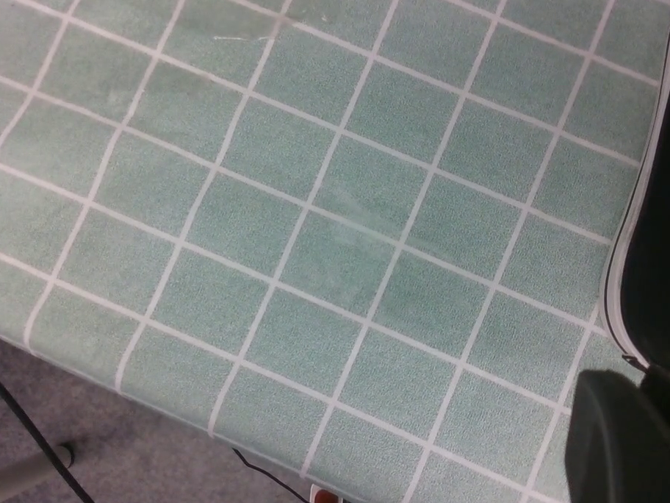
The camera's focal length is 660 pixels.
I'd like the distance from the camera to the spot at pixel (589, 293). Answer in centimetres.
30.2
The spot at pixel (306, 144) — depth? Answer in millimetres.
320
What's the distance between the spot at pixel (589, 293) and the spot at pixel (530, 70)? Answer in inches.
4.3
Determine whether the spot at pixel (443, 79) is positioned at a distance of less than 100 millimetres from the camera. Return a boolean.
False
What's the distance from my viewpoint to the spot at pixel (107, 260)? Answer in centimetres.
32.0
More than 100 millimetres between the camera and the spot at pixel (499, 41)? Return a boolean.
True
